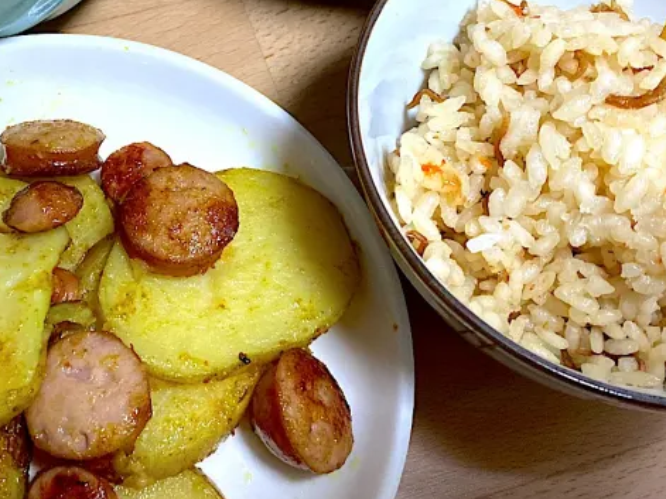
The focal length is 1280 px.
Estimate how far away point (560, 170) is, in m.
0.316
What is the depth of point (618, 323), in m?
0.310
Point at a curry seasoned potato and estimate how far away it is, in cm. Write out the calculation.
Position in the image: (239, 287)
Edge pixels: (129, 344), (344, 231)
Size in the image = sqrt((344 - 129)**2 + (344 - 231)**2) = 243 px
Physical size ~ 6.2 cm
Depth = focal length * physical size / size in the image = 1280 * 6.2 / 243 = 32.7 cm
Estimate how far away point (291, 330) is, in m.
0.323
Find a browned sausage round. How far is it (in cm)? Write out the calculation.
Position in the image: (89, 397)
Edge pixels: (62, 458), (116, 337)
Size in the image = sqrt((116 - 62)**2 + (458 - 337)**2) = 133 px
Physical size ~ 3.2 cm
Depth = focal length * physical size / size in the image = 1280 * 3.2 / 133 = 30.8 cm
